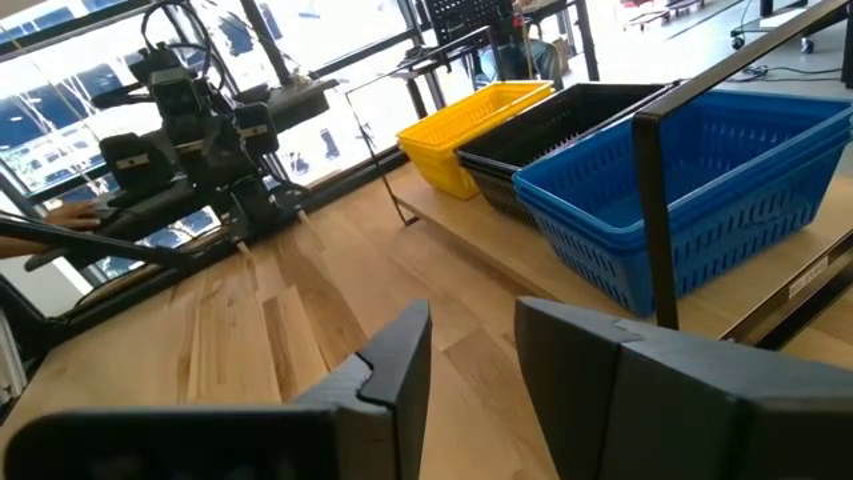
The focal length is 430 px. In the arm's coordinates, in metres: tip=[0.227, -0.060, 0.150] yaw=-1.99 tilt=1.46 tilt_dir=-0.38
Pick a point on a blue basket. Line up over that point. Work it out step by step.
Blue basket: at (744, 167)
Where the gripper would land: below the image
Error right in the image ≈ 0.133 m
Error up in the image ≈ 0.116 m
Image right, in the arm's axes = (cos(yaw), sin(yaw)) = (cos(-1.99), sin(-1.99)) = (-0.407, -0.913)
Image up, in the arm's axes = (-sin(yaw), cos(yaw)) = (0.913, -0.407)
Move = error right × image right + error up × image up = 0.133 × (-0.407, -0.913) + 0.116 × (0.913, -0.407) = (0.052, -0.169) m
Target = tip + move = (0.227, -0.060) + (0.052, -0.169) = (0.279, -0.229) m
Length of the move = √(0.052² + (-0.169)²) = 0.177 m
Already lined up (within 0.02 m)? 0.177 ≥ 0.02, so no
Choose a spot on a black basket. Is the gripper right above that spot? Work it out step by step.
Black basket: at (591, 104)
Where the gripper would land: below the image
Error right in the image ≈ 0.131 m
Error up in the image ≈ 0.353 m
Image right, in the arm's axes = (cos(yaw), sin(yaw)) = (cos(-1.99), sin(-1.99)) = (-0.407, -0.913)
Image up, in the arm's axes = (-sin(yaw), cos(yaw)) = (0.913, -0.407)
Move = error right × image right + error up × image up = 0.131 × (-0.407, -0.913) + 0.353 × (0.913, -0.407) = (0.269, -0.263) m
Target = tip + move = (0.227, -0.060) + (0.269, -0.263) = (0.496, -0.323) m
Length of the move = √(0.269² + (-0.263)²) = 0.376 m
Lined up (within 0.02 m)? 0.376 ≥ 0.02, so no
